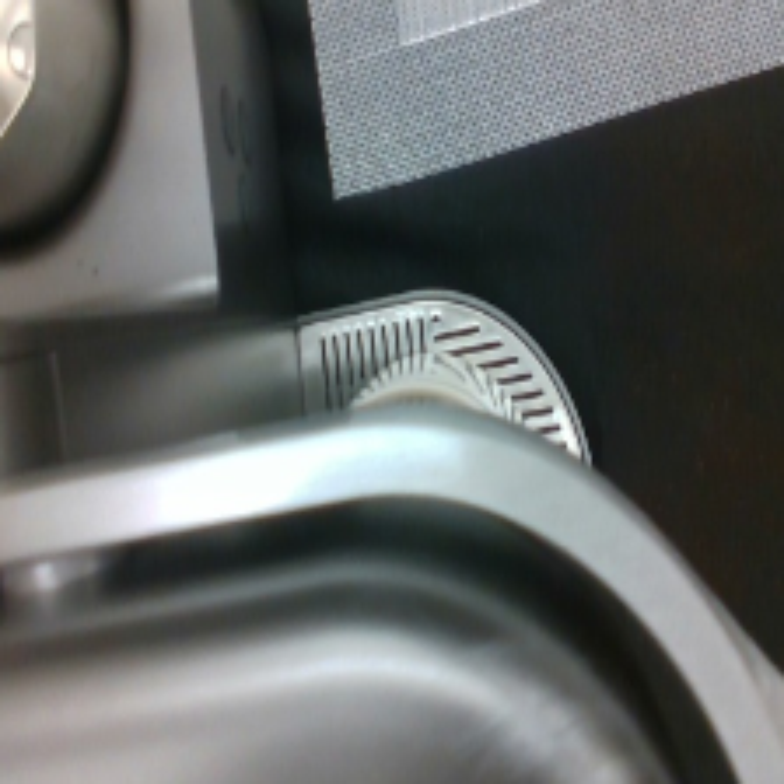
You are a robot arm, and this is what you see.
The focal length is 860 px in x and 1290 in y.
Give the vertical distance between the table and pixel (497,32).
Approx. 0.0 centimetres
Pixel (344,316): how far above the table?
Approx. 1.9 centimetres
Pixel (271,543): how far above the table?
Approx. 28.6 centimetres
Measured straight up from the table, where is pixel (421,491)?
Approx. 29.0 centimetres
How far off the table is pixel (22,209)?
Approx. 14.5 centimetres
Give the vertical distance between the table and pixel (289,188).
Approx. 0.0 centimetres
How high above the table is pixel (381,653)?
Approx. 30.3 centimetres
